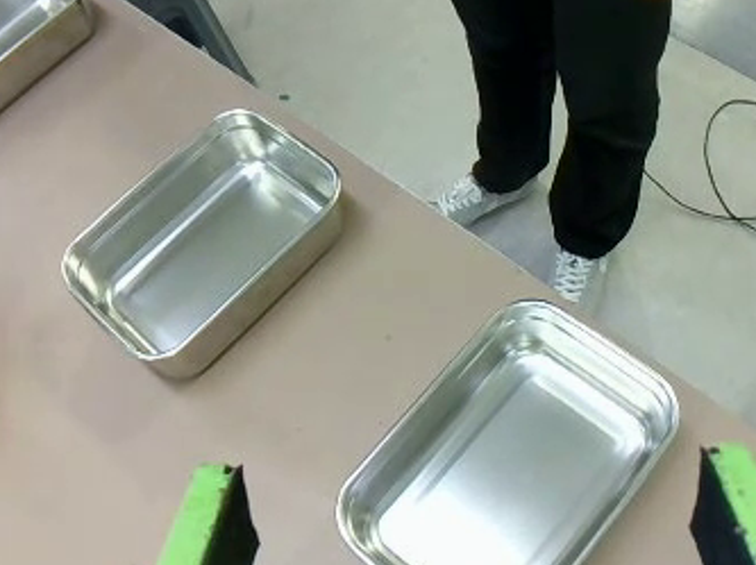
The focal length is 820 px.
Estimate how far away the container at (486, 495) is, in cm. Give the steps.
Real size ~ 13.1 cm
Edge pixels: (424, 394), (597, 542)
Size in pixels = sqrt((597 - 424)**2 + (542 - 394)**2) = 228 px
Depth = focal length * real size / size in pixels = 820 * 13.1 / 228 = 47.1 cm
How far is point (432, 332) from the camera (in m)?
0.541
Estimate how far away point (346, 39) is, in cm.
198.4
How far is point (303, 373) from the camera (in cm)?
53.5
